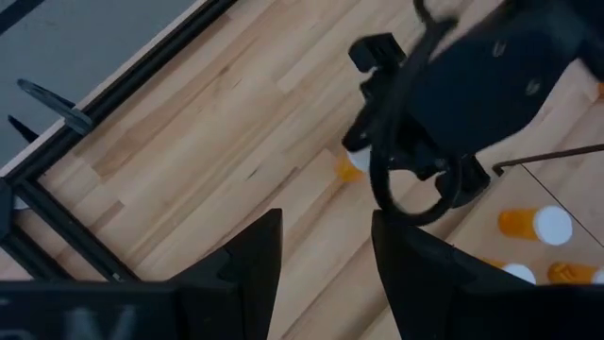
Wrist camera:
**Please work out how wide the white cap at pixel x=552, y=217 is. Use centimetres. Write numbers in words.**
Four centimetres

